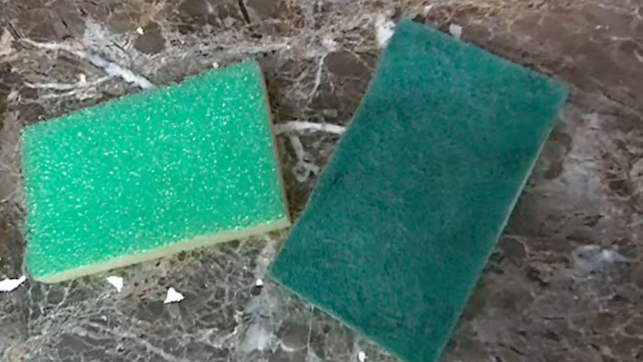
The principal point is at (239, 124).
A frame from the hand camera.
<question>What is the camera-relative position of the angled green sponge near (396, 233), in mm, with the axes x forward, y left, z up?</question>
<answer>[243, -59, -28]</answer>
